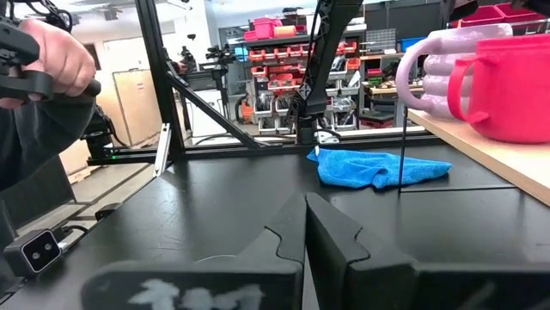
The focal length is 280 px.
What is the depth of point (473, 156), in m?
0.257
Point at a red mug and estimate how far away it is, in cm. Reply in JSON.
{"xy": [507, 115], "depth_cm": 23.9}
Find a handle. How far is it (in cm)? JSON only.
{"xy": [424, 46], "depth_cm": 32.5}
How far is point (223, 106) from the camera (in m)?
3.546
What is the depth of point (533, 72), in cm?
22.4
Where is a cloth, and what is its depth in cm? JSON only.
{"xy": [352, 169], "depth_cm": 55.0}
